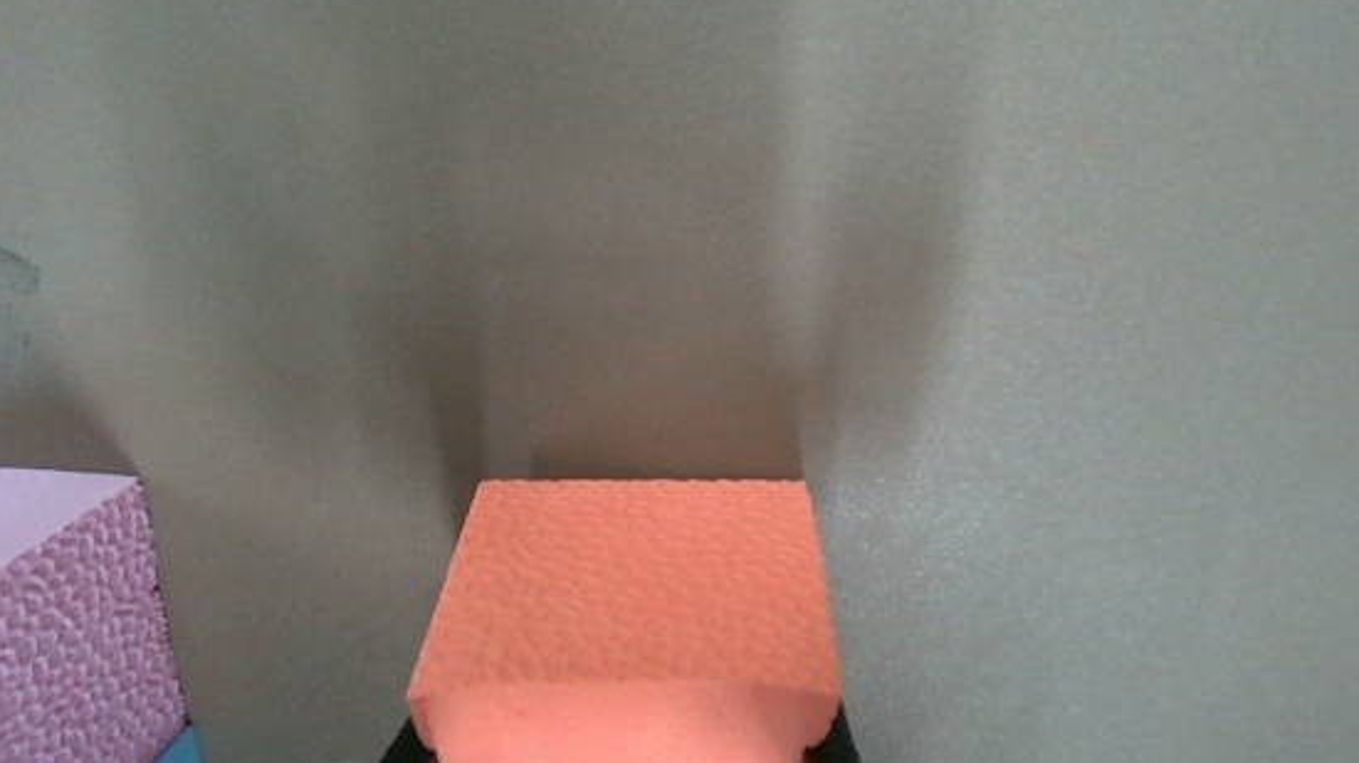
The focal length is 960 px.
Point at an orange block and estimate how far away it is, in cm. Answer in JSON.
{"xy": [626, 640], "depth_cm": 13.2}
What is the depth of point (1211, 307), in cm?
16.4
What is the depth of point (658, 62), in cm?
15.7
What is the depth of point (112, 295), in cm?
17.7
